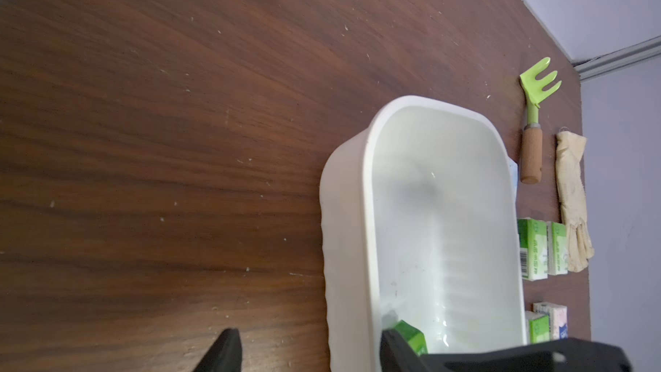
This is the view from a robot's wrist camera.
the box at pixel [531, 227] L-R distance from jaws: 0.28 meters right
the box at pixel [531, 227] ahead of fingertips along the tool axis: 0.20 meters
